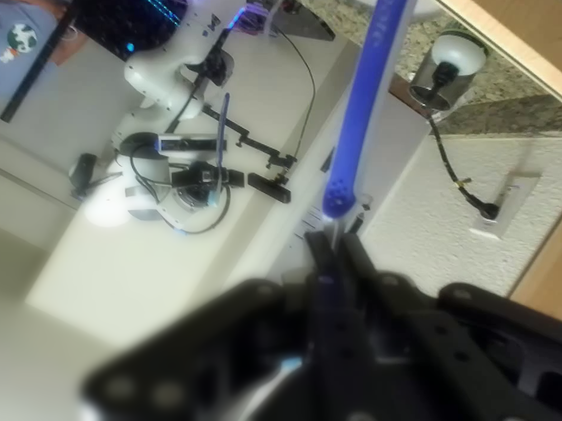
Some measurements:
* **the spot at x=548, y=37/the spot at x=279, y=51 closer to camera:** The spot at x=548, y=37
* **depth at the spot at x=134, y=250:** 2.6m
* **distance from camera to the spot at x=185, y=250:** 2.6m
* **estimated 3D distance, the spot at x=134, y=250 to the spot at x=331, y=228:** 2.6m
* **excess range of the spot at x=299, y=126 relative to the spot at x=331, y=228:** 1.9m
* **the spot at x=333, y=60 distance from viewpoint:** 2.0m
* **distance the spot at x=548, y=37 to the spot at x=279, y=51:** 1.7m
